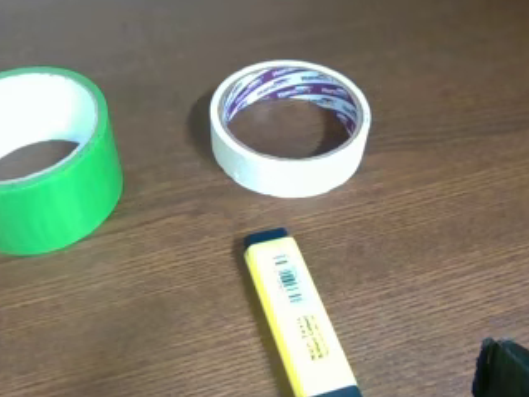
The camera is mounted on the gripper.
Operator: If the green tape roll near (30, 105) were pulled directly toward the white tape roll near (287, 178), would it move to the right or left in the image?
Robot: right
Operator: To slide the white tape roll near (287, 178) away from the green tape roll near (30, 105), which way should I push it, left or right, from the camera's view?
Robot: right
